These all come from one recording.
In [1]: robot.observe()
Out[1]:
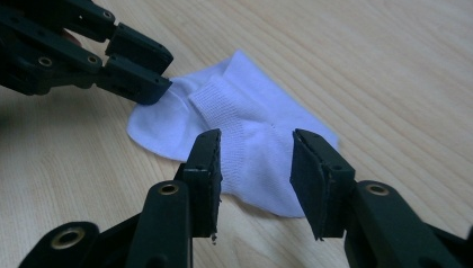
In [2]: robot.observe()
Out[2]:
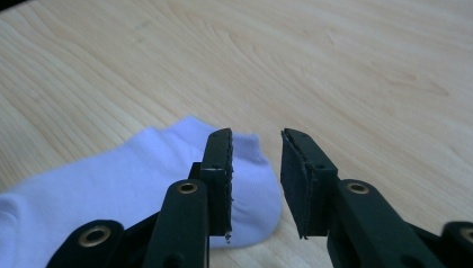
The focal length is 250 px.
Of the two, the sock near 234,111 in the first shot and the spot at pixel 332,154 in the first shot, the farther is the sock near 234,111 in the first shot.
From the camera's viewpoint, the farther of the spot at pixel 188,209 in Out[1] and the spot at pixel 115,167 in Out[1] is the spot at pixel 115,167 in Out[1].
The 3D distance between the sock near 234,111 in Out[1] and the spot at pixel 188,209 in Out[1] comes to 0.09 m.
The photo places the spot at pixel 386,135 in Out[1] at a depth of 0.15 m.
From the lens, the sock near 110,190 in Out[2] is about 0.15 m away.
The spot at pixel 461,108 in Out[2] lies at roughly 0.18 m from the camera.
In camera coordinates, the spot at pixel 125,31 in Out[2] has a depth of 0.25 m.
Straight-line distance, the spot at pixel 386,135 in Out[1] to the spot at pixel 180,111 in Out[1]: 0.13 m.
